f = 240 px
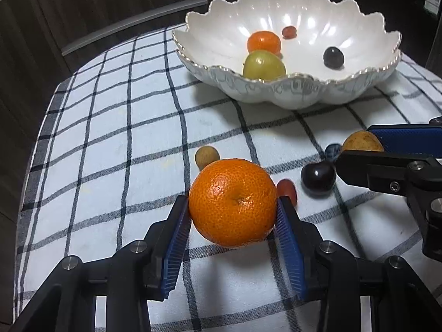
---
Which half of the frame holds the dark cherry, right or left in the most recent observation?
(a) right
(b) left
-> (a) right
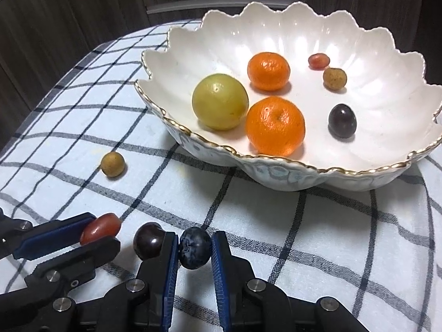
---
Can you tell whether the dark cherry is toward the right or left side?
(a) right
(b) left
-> (b) left
